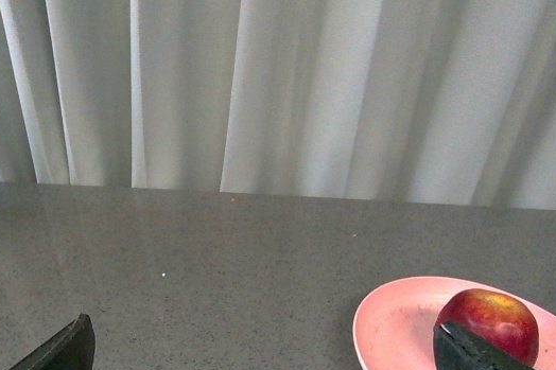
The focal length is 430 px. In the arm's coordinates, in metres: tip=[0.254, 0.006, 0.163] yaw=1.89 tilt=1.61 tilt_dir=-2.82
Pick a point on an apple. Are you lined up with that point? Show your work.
Apple: pixel (491, 319)
Where the gripper would land if it went straight down: below the picture
Error right in the picture ≈ 0.226 m
Error up in the picture ≈ 0.205 m
Picture right, in the arm's axes = (cos(yaw), sin(yaw)) = (cos(1.89), sin(1.89)) = (-0.314, 0.949)
Picture up, in the arm's axes = (-sin(yaw), cos(yaw)) = (-0.949, -0.314)
Move = error right × picture right + error up × picture up = 0.226 × (-0.314, 0.949) + 0.205 × (-0.949, -0.314) = (-0.266, 0.150) m
Goal = tip + move = (0.254, 0.006) + (-0.266, 0.150) = (-0.012, 0.156) m
Distance to move = √((-0.266)² + 0.150²) = 0.305 m
Lined up (within 0.02 m)? 0.305 ≥ 0.02, so no
